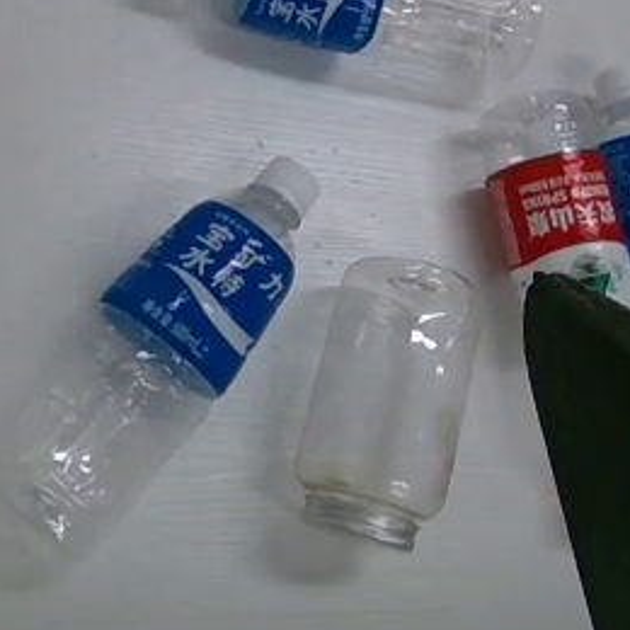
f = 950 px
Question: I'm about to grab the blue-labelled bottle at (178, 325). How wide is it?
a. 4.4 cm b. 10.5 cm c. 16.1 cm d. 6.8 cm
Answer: d

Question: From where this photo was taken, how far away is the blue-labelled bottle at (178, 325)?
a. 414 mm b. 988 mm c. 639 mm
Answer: a

